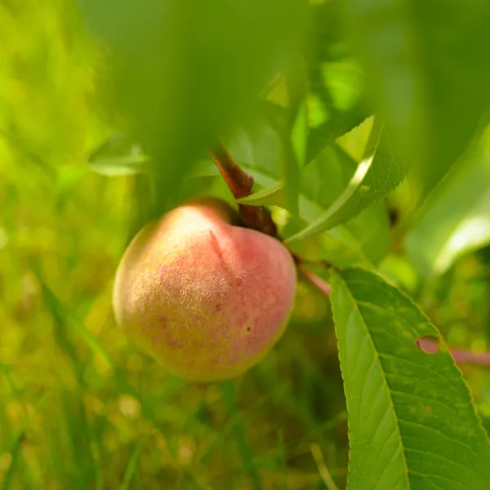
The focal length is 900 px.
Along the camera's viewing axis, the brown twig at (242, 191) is 30 centimetres out.
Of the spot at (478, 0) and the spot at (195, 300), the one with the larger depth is the spot at (195, 300).
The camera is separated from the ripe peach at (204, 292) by 29 centimetres.
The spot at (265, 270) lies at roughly 29 centimetres from the camera.
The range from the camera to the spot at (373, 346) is 30 centimetres.
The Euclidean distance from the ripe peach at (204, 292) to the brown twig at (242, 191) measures 4 centimetres.
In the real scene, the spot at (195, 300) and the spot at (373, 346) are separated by 6 centimetres, point to point.
